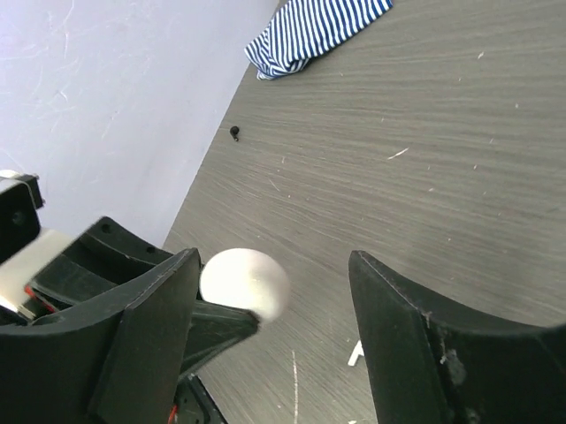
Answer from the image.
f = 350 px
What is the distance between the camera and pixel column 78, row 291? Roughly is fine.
18 cm, roughly.
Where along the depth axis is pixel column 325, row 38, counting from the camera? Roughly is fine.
Its depth is about 51 cm.
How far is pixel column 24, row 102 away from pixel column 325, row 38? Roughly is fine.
I get 49 cm.
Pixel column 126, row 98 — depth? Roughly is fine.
About 63 cm from the camera.
